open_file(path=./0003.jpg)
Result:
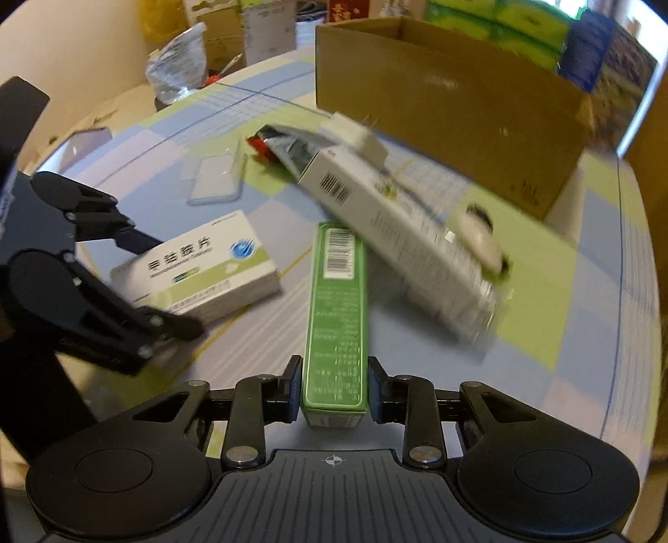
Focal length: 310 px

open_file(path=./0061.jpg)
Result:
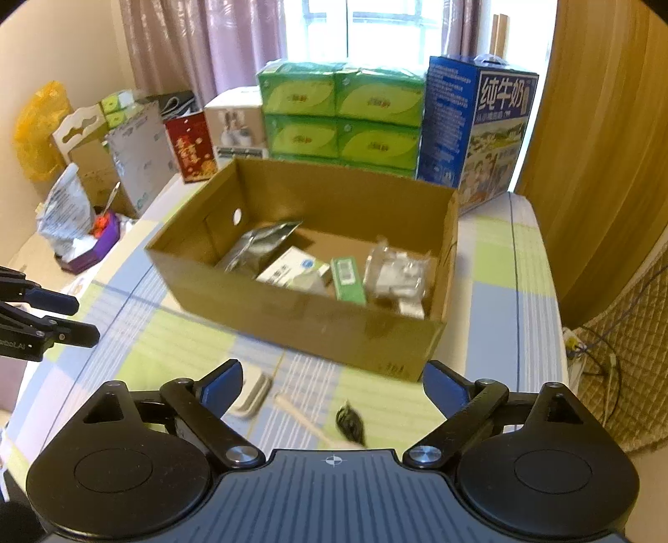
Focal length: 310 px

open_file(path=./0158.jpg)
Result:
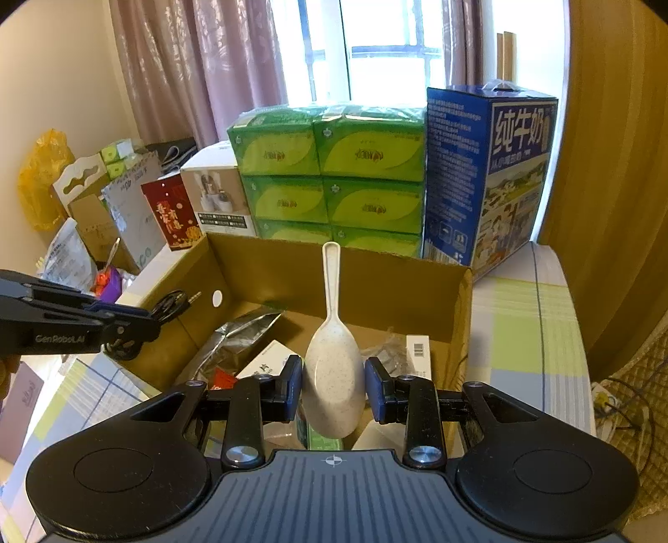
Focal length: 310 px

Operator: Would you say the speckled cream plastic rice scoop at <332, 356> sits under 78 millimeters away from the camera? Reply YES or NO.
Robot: NO
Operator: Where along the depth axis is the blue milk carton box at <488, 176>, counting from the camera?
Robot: The image puts the blue milk carton box at <488, 176> at a depth of 310 millimeters.
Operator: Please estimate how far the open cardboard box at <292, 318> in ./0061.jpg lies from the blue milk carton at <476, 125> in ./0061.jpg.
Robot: Taking depth into account, the open cardboard box at <292, 318> in ./0061.jpg and the blue milk carton at <476, 125> in ./0061.jpg are 373 millimeters apart.
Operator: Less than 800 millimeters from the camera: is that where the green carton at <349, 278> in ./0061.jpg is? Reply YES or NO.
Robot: YES
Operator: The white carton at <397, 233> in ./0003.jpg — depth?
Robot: The depth at the white carton at <397, 233> in ./0003.jpg is 181 millimeters.
